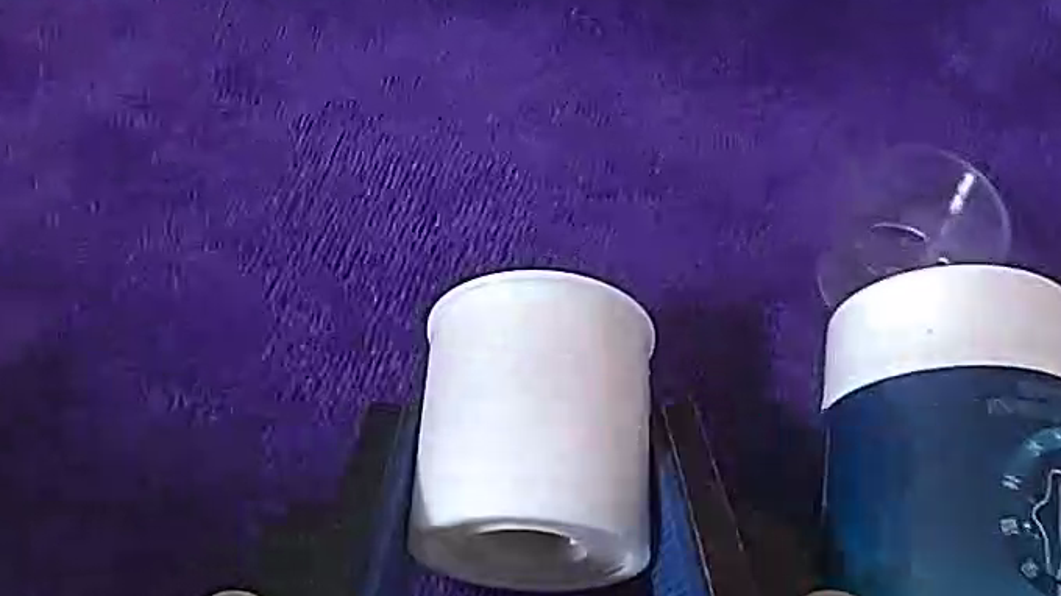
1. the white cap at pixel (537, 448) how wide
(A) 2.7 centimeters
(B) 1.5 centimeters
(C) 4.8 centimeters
A
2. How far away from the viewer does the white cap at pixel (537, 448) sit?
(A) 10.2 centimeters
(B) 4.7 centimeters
A
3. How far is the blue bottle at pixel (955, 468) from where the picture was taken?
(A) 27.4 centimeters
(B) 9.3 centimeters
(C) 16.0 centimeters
B
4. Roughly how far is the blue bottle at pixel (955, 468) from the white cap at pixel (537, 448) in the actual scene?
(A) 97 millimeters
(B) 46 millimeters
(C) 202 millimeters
B
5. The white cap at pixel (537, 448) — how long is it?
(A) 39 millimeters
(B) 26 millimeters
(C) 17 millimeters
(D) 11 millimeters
A
